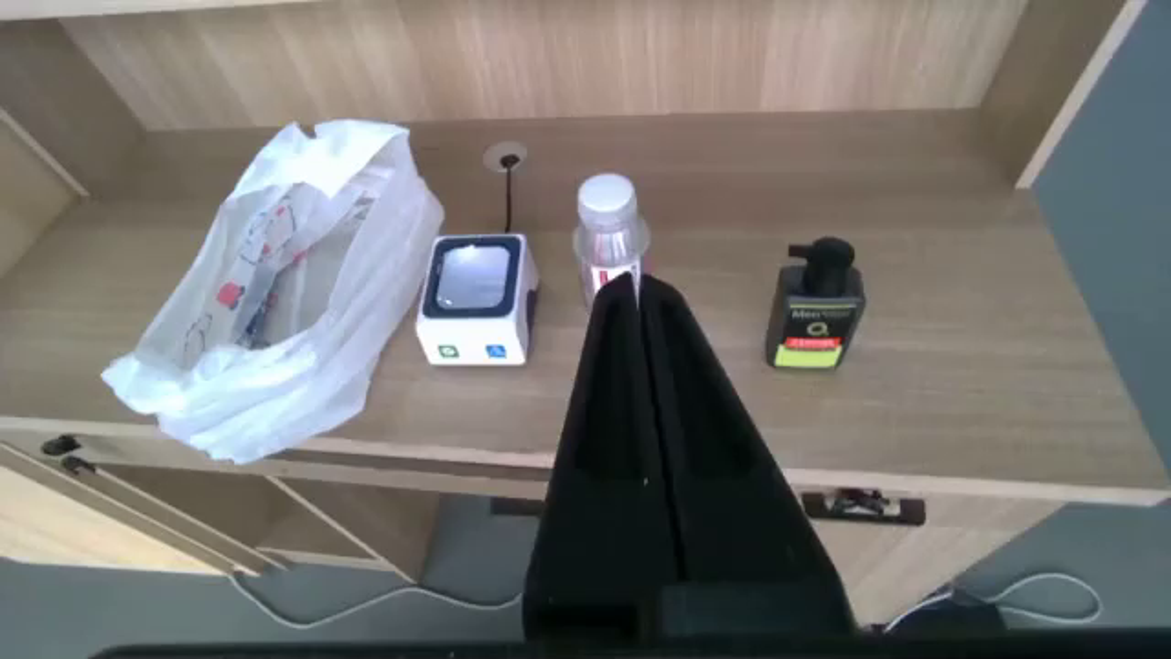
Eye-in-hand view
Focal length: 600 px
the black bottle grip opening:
6.5 centimetres
